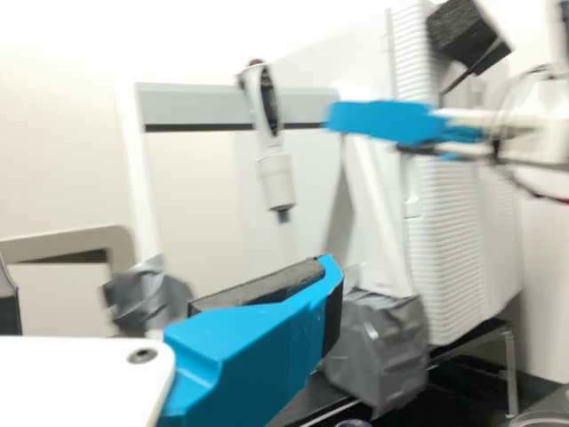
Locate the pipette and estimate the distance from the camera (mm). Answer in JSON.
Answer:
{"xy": [268, 133], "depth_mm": 431}

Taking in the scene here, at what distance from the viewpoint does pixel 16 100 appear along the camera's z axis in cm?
112.0

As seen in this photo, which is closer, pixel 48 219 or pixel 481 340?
pixel 481 340

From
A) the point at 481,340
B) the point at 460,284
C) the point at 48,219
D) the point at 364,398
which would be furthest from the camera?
the point at 48,219

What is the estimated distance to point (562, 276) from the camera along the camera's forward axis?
662mm

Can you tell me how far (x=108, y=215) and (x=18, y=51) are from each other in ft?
1.737

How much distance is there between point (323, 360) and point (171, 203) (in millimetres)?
799

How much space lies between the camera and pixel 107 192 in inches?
47.94

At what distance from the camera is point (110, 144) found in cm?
122.4

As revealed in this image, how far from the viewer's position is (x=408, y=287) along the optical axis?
451mm

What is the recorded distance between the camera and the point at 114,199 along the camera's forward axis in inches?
48.27

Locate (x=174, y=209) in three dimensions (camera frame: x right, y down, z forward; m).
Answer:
(-0.331, -0.012, 1.170)

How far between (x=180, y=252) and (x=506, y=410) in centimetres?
87.0

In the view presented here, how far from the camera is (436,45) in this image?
1.575 feet

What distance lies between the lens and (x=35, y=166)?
1.136 meters

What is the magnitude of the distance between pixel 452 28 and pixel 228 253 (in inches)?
37.09

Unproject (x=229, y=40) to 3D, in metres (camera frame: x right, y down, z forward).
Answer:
(-0.171, -0.540, 1.218)

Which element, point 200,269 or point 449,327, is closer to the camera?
point 449,327
